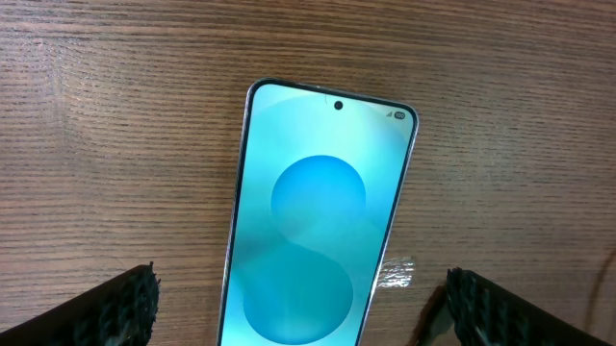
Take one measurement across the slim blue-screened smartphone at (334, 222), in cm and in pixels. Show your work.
Physical span ≈ 7.0 cm
Endpoints: (234, 210), (389, 230)
Span in pixels = √((389 − 234)² + (230 − 210)²) = 156 px
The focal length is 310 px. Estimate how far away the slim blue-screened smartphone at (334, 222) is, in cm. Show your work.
Depth = focal length × physical span / span in pixels = 310 × 7.0 / 156 = 13.9 cm
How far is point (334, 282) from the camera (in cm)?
14.6
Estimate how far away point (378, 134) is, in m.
0.13
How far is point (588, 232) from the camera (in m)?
0.18
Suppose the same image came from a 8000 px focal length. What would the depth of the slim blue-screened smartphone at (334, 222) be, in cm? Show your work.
Depth = focal length × physical span / span in pixels = 8000 × 7.0 / 156 = 359.0 cm
